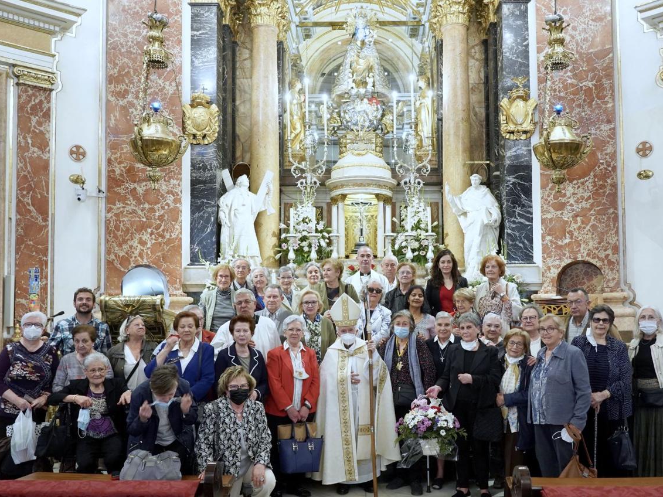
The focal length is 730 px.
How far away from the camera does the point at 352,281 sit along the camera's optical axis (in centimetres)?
869

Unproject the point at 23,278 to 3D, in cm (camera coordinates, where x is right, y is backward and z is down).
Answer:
(-427, -1010, 41)

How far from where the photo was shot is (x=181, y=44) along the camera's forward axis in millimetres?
11982

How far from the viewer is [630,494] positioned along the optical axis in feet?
13.8

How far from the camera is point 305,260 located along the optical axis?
12284 mm

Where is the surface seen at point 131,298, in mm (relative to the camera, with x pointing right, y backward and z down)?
(-1982, -7210, 497)

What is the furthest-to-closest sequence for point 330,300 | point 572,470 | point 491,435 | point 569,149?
1. point 569,149
2. point 330,300
3. point 491,435
4. point 572,470

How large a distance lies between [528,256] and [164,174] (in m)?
6.01

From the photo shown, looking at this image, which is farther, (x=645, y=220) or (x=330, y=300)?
(x=645, y=220)

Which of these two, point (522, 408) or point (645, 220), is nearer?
point (522, 408)

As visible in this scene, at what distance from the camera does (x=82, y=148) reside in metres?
11.0

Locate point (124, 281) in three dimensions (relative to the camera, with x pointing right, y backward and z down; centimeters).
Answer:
(-331, -1163, 53)

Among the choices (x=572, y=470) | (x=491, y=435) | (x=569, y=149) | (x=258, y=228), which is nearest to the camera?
(x=572, y=470)

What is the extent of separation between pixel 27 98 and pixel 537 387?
323 inches

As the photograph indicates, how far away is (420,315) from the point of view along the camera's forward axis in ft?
22.5

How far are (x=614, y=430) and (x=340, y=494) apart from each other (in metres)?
2.34

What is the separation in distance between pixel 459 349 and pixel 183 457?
2.42 m

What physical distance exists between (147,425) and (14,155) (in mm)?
6313

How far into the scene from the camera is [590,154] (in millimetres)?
11440

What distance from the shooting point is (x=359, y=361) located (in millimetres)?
6440

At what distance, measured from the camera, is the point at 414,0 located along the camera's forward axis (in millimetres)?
16818

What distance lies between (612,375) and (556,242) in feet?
20.0

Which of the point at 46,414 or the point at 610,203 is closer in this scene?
the point at 46,414
